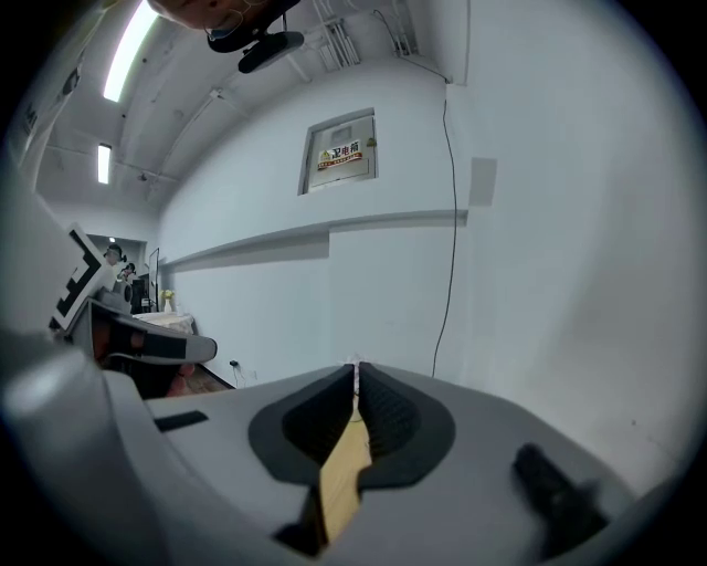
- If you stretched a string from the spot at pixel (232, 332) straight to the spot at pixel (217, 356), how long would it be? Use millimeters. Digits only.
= 601
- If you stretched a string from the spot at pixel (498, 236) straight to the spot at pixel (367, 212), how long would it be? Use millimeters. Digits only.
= 570
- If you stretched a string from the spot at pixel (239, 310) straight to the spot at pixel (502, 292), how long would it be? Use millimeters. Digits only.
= 1828
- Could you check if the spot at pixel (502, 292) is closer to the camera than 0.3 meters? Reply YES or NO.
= NO
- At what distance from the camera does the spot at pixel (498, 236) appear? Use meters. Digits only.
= 0.519
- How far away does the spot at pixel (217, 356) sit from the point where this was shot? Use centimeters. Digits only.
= 155.6
